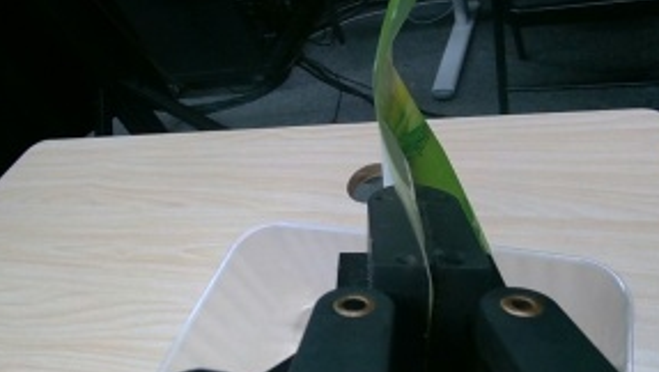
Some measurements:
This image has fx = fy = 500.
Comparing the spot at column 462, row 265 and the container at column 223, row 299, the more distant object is the container at column 223, row 299.
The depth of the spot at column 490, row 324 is 6.6 centimeters.
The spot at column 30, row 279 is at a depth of 53.6 centimeters.
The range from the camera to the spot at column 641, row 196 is 35.5 centimeters.
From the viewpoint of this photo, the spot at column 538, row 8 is 98.0 centimeters away.
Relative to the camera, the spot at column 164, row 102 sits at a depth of 170.4 centimeters.
